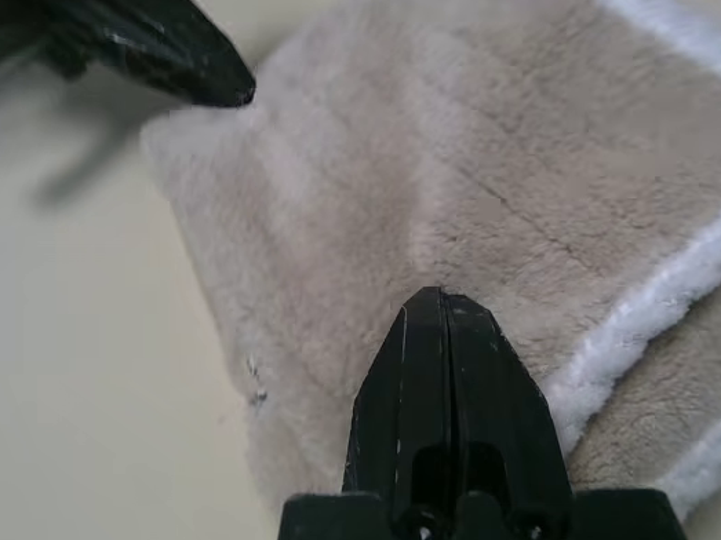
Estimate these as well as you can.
Question: What's nearer the camera in this picture, the point at <76, 328> or the point at <226, 526>?
Answer: the point at <226, 526>

Question: Give me the direct distance from the point at <408, 205> to the point at <76, 328>. [meters]
Answer: 0.104 m

Question: How much is the distance from the point at <527, 504> to the point at <226, 526>? [meters]
Answer: 0.081 m

Question: What is the range offset of the point at <150, 272> behind the point at <408, 205>? [meters]
Answer: 0.026 m

Question: If I'm looking through this camera, how far away is the point at <579, 408>? [meters]
Answer: 0.110 m

